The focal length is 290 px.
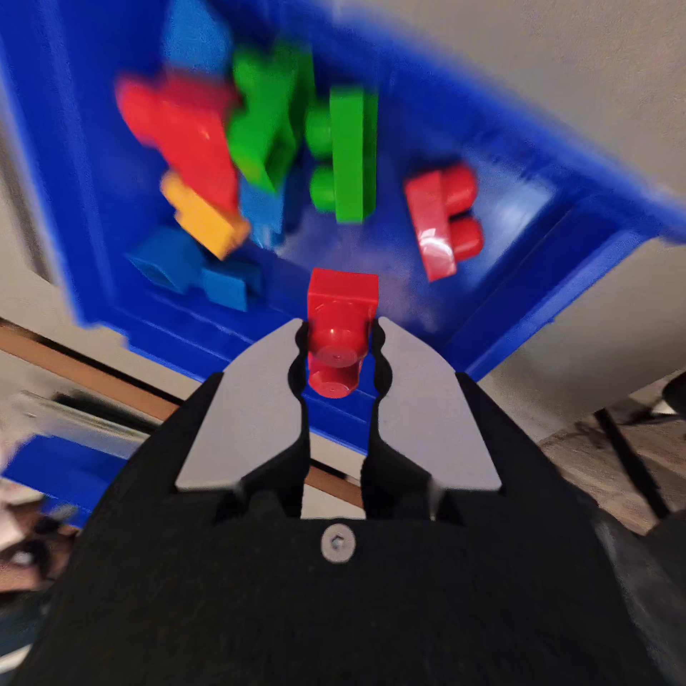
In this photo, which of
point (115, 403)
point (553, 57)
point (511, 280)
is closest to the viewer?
point (553, 57)

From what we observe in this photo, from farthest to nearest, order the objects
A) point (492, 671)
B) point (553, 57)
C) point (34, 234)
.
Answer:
point (34, 234) > point (553, 57) > point (492, 671)

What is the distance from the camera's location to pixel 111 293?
21.8 centimetres

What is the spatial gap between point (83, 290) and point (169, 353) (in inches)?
2.63

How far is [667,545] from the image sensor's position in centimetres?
17.4

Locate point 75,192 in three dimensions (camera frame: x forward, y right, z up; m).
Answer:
(0.163, -0.152, 0.085)

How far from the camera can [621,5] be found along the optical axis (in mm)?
133

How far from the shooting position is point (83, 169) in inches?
6.28

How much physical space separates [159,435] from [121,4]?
0.204 metres

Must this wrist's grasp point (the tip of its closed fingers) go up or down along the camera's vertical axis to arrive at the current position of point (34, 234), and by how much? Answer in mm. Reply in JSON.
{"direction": "up", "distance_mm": 104}

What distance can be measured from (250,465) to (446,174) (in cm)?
18.2

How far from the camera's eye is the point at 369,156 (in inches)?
7.14

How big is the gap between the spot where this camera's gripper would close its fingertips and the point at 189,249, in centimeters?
15.8

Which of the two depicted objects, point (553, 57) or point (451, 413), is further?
point (553, 57)

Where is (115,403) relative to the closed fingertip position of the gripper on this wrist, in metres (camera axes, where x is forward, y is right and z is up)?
(0.291, -0.343, -0.101)

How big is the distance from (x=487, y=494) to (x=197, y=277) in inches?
10.14

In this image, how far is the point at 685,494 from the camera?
4.264ft

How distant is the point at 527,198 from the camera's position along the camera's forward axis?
0.611 ft

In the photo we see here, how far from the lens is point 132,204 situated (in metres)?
0.196

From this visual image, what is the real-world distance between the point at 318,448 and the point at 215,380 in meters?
0.381

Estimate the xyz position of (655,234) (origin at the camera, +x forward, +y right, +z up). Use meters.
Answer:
(0.128, 0.139, 0.048)

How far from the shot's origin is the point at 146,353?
215 millimetres

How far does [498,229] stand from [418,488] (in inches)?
7.81

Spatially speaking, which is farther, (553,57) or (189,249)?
(189,249)

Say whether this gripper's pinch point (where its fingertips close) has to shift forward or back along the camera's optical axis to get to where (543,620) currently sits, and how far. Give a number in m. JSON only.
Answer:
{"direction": "back", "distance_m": 0.102}

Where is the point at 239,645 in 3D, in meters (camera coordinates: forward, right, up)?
(0.039, -0.014, -0.041)
